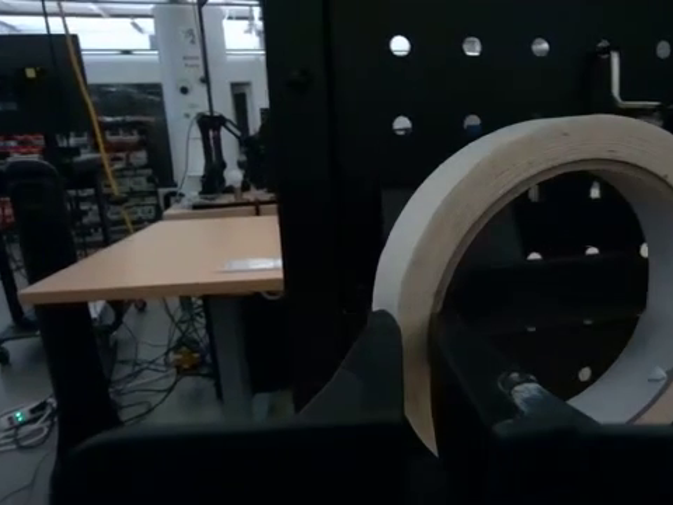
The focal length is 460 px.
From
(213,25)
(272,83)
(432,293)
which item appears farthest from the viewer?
(213,25)

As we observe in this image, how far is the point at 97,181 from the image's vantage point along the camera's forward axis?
2144 millimetres

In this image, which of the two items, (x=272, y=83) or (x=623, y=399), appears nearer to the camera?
(x=623, y=399)

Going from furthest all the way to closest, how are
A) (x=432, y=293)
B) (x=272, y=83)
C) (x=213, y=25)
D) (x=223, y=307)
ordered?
1. (x=213, y=25)
2. (x=223, y=307)
3. (x=272, y=83)
4. (x=432, y=293)

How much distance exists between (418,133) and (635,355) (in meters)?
0.12

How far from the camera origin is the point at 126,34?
403.6 cm

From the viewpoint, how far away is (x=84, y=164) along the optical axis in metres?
2.05

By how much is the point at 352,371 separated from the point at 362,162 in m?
0.13

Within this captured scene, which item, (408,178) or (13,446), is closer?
(408,178)

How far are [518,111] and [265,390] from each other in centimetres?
160.1

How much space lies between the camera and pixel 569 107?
0.20m

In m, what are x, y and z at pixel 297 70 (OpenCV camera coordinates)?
(-0.015, -0.071, 0.179)

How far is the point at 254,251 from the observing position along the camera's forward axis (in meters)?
1.12

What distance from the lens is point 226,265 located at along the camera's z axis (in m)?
1.00

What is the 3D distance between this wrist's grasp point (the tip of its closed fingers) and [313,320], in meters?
0.10

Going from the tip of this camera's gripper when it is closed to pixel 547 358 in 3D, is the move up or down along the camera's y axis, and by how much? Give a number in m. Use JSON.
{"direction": "down", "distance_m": 0.034}

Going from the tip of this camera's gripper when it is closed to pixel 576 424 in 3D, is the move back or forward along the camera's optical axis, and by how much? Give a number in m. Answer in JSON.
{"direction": "back", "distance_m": 0.055}

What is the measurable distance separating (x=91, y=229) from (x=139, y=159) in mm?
2399

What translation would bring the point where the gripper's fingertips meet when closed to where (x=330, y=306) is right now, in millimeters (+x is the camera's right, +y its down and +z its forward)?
(-23, 4, 92)

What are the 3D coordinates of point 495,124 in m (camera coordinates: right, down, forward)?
(0.070, -0.056, 0.194)

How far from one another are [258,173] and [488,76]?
2124 mm

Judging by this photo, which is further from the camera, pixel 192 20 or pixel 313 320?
pixel 192 20

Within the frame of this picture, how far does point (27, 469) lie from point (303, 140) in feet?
5.69

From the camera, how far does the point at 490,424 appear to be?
0.06 metres

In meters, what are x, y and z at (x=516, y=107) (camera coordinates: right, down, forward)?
(0.079, -0.064, 0.193)

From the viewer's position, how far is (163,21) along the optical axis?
12.764 feet

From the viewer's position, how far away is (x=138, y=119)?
173.99 inches
